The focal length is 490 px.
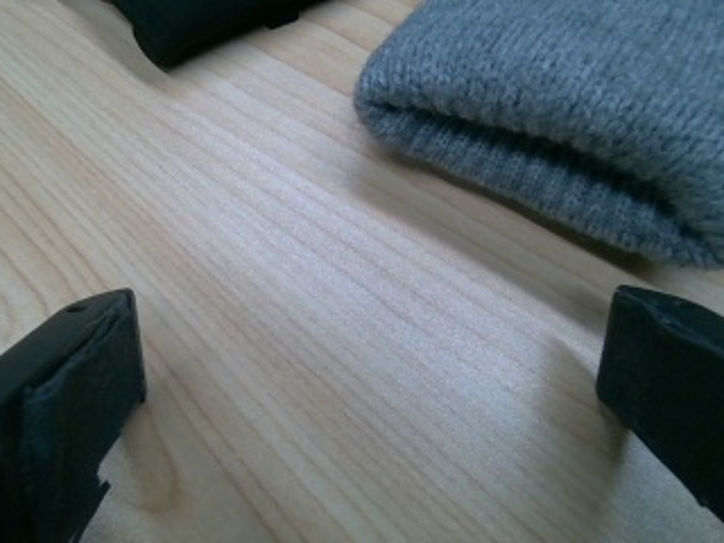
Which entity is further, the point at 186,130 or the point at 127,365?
the point at 186,130

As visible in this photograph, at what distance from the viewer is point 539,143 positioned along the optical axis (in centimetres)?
10.6

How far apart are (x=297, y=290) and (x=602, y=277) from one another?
0.068 metres

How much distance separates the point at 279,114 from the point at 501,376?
8.5 cm

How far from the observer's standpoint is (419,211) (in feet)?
0.388

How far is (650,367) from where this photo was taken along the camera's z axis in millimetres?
78

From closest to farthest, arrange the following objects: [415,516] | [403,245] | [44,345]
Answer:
[44,345] → [415,516] → [403,245]

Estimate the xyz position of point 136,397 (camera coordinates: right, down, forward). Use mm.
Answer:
(-41, 23, 87)

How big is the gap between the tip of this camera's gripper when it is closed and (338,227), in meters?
0.020

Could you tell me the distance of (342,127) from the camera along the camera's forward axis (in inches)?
5.06

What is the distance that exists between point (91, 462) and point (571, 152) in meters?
0.103

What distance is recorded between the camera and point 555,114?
0.297 feet

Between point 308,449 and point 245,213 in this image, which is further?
point 245,213

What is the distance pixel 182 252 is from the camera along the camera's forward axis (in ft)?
0.350

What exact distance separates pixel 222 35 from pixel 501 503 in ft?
0.456

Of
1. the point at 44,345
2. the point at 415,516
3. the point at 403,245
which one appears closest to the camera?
the point at 44,345

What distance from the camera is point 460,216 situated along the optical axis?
0.389 ft

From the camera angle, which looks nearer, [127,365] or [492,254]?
[127,365]

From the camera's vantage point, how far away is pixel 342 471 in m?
0.089

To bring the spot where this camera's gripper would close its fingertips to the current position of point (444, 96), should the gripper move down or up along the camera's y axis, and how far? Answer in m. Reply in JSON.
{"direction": "up", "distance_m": 0.043}

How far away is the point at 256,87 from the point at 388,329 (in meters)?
0.077

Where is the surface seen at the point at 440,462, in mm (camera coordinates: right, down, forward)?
(14, 35, 92)

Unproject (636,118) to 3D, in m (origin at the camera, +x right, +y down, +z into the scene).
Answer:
(0.046, -0.026, 0.086)

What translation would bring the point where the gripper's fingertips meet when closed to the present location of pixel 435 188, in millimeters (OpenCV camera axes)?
(18, -29, 9)

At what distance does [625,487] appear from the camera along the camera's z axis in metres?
0.093

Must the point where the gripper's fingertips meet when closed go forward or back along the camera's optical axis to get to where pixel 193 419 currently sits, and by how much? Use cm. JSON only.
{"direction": "back", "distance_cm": 2.2}

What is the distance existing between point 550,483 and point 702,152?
63mm
